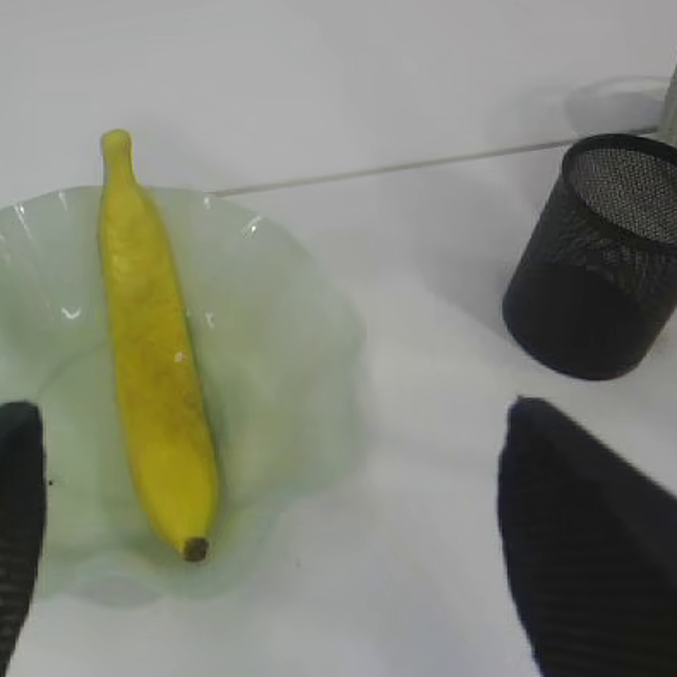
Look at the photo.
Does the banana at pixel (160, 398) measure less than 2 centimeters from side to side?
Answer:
no
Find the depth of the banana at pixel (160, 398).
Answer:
approx. 373 millimeters
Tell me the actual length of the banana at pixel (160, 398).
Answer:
approx. 196 millimeters
